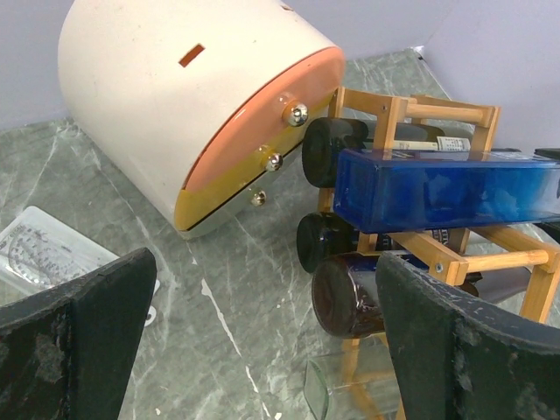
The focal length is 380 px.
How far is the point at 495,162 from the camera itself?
31.5cm

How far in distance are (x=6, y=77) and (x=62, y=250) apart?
0.200 metres

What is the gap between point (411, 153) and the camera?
32.8 cm

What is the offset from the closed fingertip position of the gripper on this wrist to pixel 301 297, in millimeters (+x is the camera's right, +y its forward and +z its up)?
(34, 334, -93)

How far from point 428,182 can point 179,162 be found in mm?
195

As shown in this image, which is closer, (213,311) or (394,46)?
(213,311)

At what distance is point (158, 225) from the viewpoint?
467 millimetres

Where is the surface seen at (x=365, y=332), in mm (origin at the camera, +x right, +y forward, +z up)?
(70, 306, -100)

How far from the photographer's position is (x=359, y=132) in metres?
0.384

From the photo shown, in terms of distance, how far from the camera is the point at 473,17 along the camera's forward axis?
0.720 metres

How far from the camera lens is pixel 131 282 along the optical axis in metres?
0.126

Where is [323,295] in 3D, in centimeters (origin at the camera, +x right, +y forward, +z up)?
(3.8, 32.8, -7.4)

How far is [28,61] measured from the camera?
16.12 inches

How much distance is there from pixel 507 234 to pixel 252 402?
0.313 m

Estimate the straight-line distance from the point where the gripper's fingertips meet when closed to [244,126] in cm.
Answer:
16.0

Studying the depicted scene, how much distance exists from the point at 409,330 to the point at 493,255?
0.230 meters

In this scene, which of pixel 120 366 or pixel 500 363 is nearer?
pixel 500 363

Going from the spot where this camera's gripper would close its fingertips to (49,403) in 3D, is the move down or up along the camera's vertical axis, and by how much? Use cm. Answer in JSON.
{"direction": "down", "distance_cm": 2.4}

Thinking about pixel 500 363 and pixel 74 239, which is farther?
pixel 74 239

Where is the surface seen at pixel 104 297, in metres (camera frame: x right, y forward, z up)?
(-0.050, 0.106, -0.025)

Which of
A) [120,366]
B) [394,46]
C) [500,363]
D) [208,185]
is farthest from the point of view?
[394,46]

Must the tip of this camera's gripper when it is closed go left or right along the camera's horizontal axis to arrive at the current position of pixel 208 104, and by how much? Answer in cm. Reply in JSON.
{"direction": "left", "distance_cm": 4.6}

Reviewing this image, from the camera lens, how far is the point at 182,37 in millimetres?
285

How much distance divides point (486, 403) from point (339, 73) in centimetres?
34.6

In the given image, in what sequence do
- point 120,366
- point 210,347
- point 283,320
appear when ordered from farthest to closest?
point 283,320
point 210,347
point 120,366

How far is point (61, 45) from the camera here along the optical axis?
12.40 inches

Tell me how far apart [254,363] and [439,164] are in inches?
11.60
